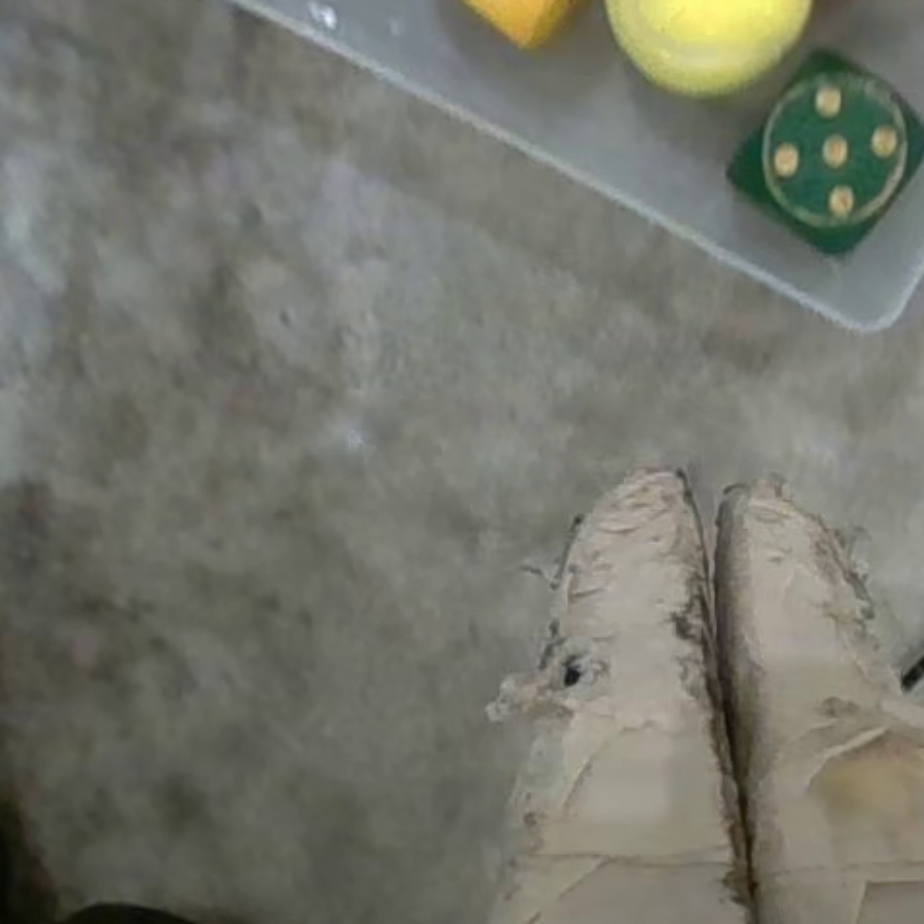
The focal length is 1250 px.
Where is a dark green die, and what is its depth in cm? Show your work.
Location: (830, 157)
Edge pixels: (783, 221), (884, 83)
Apparent size = √((884 - 783)² + (221 - 83)²) = 171 px
Physical size ≈ 5.0 cm
Distance from the camera = focal length × physical size / apparent size = 1250 × 5.0 / 171 = 36.5 cm
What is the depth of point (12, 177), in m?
0.452
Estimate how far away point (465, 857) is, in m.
0.519
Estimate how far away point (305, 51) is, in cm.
43.5
